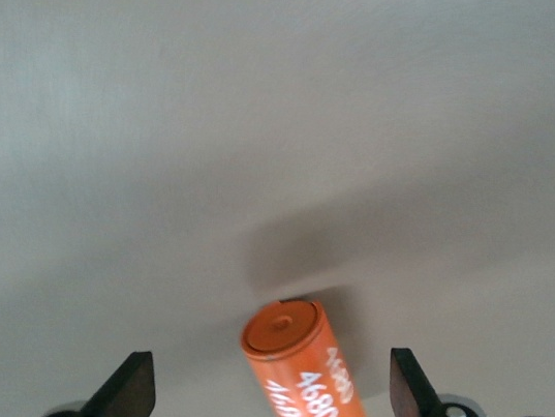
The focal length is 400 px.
Operator: how far away is the surface at (x=304, y=95) from the camera in this shot
Robot: approximately 18.5cm
Operator: Depth to the surface at (x=331, y=140), please.
Robot: approximately 19.2cm
Operator: what is distance between the surface at (x=331, y=140) and the surface at (x=367, y=176)
Robot: approximately 2.6cm
